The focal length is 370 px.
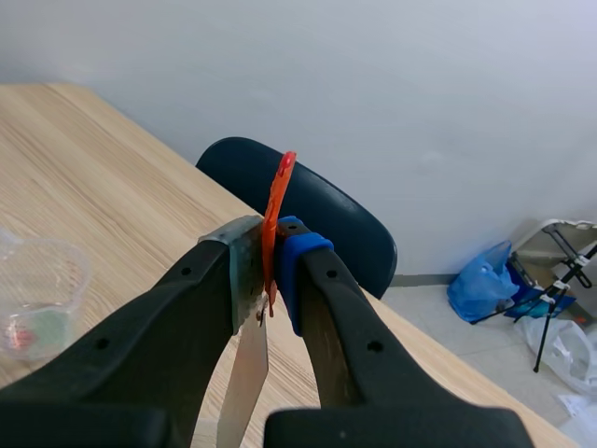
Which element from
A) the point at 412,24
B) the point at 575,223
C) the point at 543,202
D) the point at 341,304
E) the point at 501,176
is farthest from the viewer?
the point at 575,223

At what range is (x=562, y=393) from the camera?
5.473 ft

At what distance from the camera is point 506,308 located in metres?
1.82

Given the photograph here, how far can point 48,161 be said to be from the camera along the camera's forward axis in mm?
572

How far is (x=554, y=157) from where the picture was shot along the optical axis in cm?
148.4

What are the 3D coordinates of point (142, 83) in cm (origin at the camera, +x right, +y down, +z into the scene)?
(-37.4, -32.0, 83.8)

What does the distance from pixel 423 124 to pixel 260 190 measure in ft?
2.36

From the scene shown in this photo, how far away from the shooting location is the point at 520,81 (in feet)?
3.84

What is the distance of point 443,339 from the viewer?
1.67m

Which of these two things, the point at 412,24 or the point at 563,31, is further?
the point at 563,31

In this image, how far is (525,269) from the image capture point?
1.90 meters

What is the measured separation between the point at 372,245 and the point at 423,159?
2.510 feet

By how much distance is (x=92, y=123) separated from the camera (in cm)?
69.9

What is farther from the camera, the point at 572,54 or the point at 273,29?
the point at 572,54

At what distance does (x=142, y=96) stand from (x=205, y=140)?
0.620 feet

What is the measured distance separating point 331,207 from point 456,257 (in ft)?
4.37

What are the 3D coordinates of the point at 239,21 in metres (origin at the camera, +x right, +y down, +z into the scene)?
(-0.146, -0.453, 0.816)

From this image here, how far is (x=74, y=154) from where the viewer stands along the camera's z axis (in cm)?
60.6

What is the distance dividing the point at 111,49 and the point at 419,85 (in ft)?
2.66

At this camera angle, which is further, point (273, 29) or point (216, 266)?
point (273, 29)

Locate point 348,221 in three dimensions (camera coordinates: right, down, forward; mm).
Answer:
(79, 0, 649)

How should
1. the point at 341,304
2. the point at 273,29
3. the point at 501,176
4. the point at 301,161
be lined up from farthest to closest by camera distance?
the point at 501,176 > the point at 301,161 > the point at 273,29 > the point at 341,304

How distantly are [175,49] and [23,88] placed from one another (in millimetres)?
310
